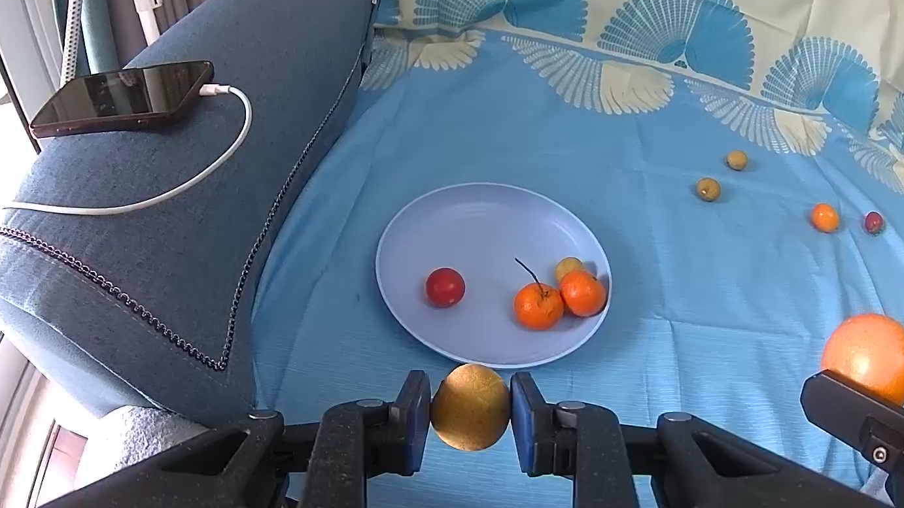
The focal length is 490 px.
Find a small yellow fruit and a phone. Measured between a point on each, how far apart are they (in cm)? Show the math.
Small yellow fruit: pixel (473, 399), depth ≈ 12.8 cm
Phone: pixel (142, 98), depth ≈ 28.1 cm
Offset in the image plane ≈ 28.9 cm
Depth offset = 28.1 - 12.8 = 15.3 cm
Total distance = sqrt(offset in the image plane^2 + depth offset^2) = sqrt(28.9^2 + 15.3^2) = 32.7 cm
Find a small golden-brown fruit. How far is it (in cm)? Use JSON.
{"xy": [709, 189], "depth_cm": 50.7}
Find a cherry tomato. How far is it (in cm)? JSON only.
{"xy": [444, 286], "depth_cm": 38.0}
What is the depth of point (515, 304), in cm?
38.0
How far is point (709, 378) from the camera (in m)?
0.370
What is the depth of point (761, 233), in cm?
49.2
